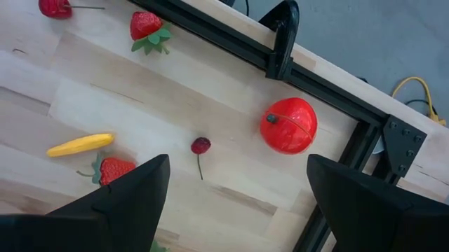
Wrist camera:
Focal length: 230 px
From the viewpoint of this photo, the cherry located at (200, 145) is 242 millimeters away.
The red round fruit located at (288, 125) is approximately 58 millimeters in width.
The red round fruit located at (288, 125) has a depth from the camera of 221 millimeters.
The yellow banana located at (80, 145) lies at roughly 232 millimeters from the camera.
